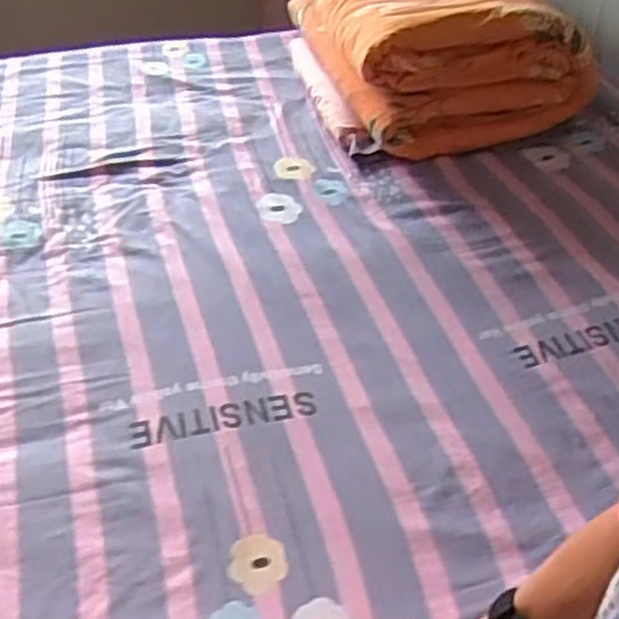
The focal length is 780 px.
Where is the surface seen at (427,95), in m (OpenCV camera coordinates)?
(0.218, -0.396, 1.424)

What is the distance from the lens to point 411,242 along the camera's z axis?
4.374ft

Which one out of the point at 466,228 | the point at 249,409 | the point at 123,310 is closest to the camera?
the point at 249,409

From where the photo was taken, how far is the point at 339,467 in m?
1.033

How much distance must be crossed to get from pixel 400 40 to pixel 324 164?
0.270 metres

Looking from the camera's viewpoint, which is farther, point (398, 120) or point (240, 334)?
point (398, 120)

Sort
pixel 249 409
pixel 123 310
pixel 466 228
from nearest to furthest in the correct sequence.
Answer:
1. pixel 249 409
2. pixel 123 310
3. pixel 466 228

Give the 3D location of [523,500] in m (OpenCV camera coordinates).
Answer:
(0.268, 0.239, 0.984)

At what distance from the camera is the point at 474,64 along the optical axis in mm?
1415

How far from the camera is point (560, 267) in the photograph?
1.287m

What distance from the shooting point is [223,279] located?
1273 mm

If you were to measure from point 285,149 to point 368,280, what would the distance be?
39.7 cm

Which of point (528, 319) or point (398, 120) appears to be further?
point (398, 120)

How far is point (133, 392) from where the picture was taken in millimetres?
1111

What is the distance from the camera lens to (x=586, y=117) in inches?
58.72

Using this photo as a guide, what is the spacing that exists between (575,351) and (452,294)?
20.8 centimetres

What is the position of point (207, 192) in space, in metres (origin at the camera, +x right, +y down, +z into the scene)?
(-0.188, -0.216, 1.434)

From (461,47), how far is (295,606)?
1.003 metres

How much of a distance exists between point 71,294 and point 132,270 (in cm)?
10.4

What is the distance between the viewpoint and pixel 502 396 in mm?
1111

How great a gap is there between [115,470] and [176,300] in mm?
314

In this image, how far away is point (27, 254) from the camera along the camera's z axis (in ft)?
4.244

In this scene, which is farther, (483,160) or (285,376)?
(483,160)
